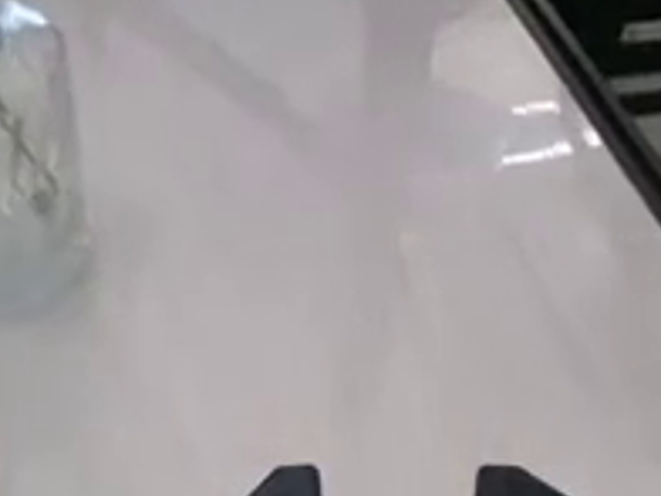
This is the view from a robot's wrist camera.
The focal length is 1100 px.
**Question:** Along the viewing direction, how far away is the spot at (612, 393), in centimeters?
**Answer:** 36.9

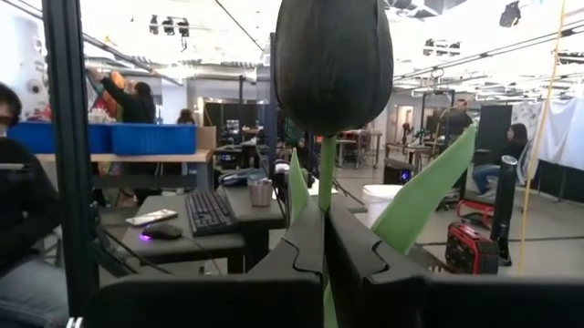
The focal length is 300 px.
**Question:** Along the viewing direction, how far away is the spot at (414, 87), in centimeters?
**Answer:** 489.8

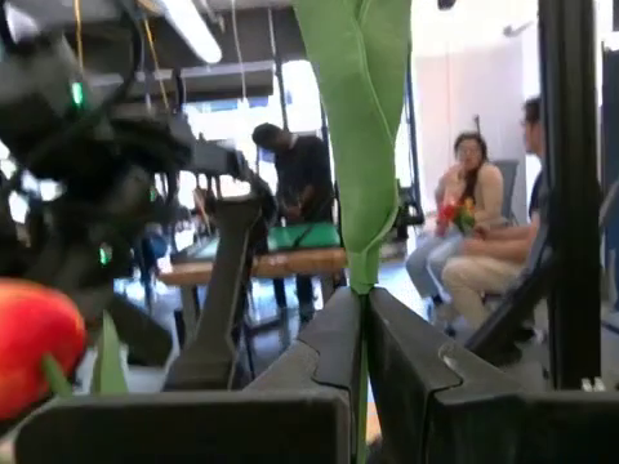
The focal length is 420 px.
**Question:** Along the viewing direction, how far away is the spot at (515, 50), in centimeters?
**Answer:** 365.2

